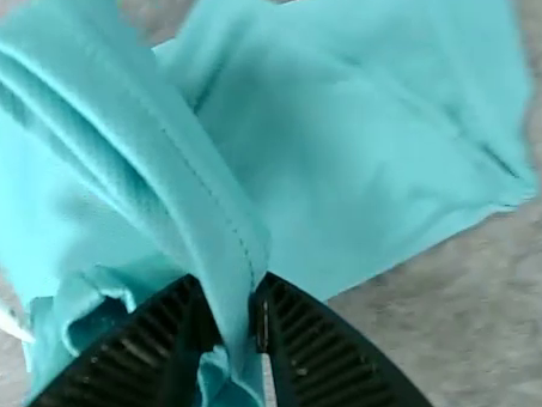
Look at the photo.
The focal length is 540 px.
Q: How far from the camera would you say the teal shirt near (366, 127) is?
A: approximately 19.3 centimetres
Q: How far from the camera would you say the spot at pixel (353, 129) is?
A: approximately 19.3 centimetres
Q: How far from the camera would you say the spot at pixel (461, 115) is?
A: approximately 19.5 centimetres
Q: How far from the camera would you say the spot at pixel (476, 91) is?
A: approximately 19.4 centimetres
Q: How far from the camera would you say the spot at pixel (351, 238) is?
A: approximately 20.1 centimetres
